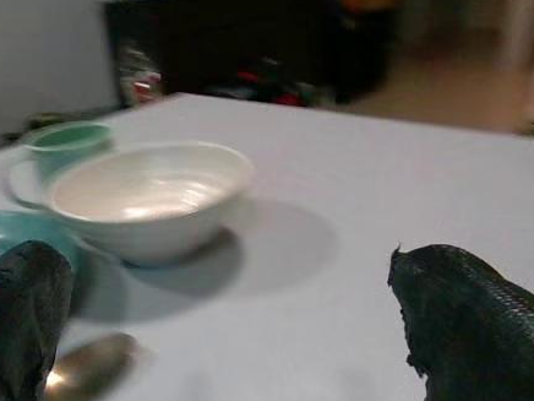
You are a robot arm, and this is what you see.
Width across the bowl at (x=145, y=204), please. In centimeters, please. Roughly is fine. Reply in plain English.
A grasp on the bowl at (x=145, y=204) requires a jaw opening of about 12 cm.

